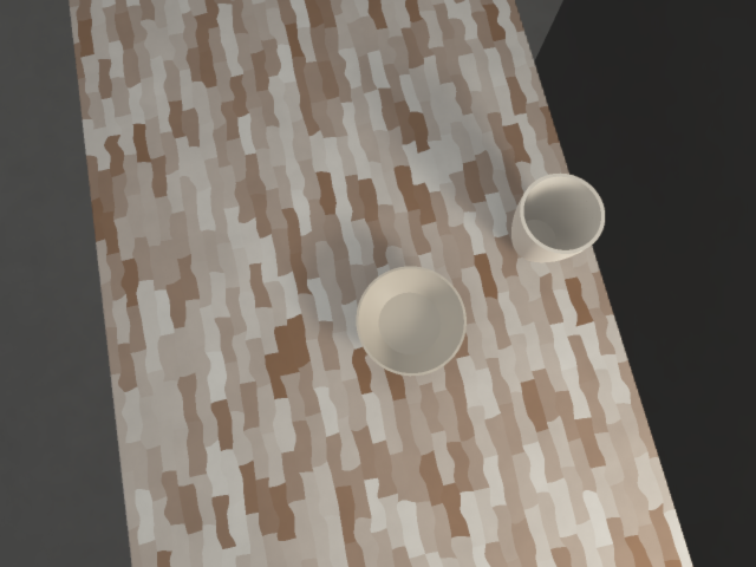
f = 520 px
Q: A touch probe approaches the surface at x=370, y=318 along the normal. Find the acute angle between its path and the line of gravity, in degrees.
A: 49°
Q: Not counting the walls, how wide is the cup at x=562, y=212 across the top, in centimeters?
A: 7.4 cm
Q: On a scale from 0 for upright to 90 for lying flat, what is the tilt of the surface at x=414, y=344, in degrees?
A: 90°
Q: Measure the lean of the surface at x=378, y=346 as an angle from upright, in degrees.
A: 41°
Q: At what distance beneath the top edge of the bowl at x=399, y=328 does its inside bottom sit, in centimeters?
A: 2.6 cm
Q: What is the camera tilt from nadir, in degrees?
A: 12°
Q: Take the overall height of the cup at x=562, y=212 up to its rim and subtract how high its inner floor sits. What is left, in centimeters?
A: 8.8 cm
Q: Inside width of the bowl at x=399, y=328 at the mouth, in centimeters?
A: 10.9 cm
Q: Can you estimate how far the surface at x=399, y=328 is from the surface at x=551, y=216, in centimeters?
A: 21.0 cm
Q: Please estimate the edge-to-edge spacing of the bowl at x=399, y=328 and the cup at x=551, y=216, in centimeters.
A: 7.9 cm
